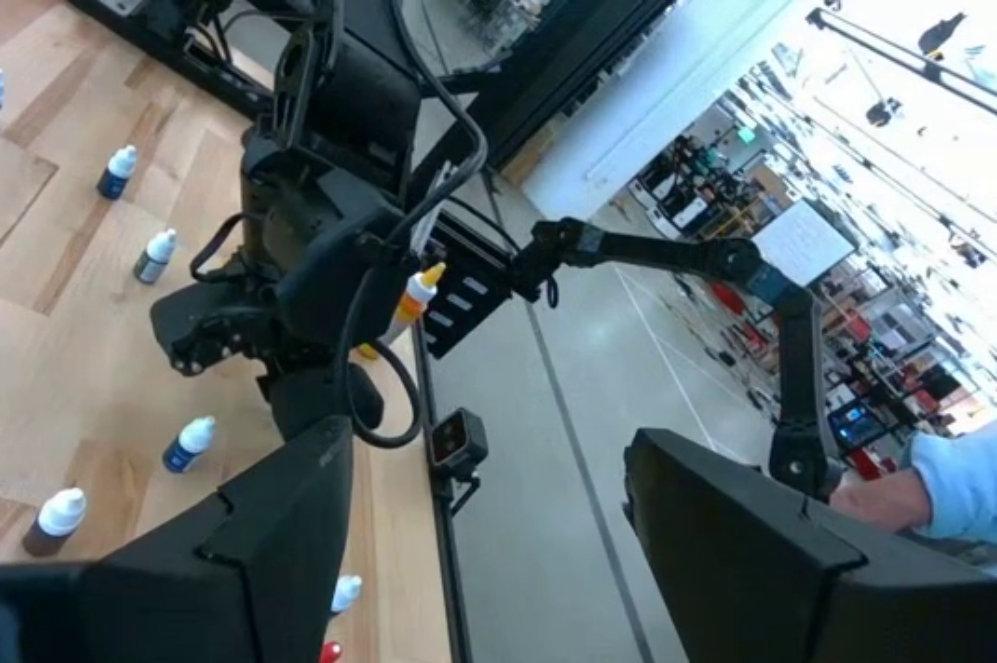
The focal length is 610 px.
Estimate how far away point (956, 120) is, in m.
3.853
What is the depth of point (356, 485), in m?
0.444
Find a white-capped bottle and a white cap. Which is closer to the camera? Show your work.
White-capped bottle: pixel (161, 248), depth ~ 43.6 cm
White cap: pixel (60, 514), depth ~ 27.8 cm
Compare the depths: 27.8 < 43.6
Closer: white cap
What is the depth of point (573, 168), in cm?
368.9
